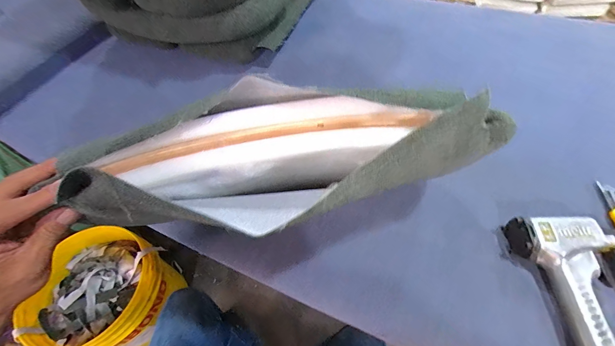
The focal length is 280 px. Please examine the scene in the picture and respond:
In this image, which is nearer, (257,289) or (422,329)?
(422,329)

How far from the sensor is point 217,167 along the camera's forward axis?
243 mm

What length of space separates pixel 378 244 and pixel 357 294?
7.0cm

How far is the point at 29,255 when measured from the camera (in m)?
0.24

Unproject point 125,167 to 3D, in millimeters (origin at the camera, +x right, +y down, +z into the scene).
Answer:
(-166, -5, 258)

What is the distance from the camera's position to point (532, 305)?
334 millimetres

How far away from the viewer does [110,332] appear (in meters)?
0.70

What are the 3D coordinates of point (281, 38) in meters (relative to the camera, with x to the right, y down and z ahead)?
(-0.056, -0.286, 0.601)

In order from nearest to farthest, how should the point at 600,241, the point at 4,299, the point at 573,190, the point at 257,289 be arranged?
the point at 4,299
the point at 600,241
the point at 573,190
the point at 257,289

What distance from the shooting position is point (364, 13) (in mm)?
658

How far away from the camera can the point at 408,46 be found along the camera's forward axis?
622mm

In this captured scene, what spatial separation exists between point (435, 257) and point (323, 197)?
0.830ft

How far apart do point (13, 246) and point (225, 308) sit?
91.8 cm

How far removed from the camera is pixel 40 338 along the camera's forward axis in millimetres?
734

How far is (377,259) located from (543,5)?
3.918 ft

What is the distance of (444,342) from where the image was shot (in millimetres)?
335

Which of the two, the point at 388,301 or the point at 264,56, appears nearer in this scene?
the point at 388,301

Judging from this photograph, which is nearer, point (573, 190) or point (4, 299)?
point (4, 299)

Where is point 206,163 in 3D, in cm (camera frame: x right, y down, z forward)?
(-8.7, -0.9, 24.4)

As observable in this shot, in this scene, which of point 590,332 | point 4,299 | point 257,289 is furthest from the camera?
point 257,289

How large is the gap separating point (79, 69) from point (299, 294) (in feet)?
2.14

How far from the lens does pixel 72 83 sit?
0.57 m

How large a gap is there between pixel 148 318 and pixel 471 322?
2.814 ft
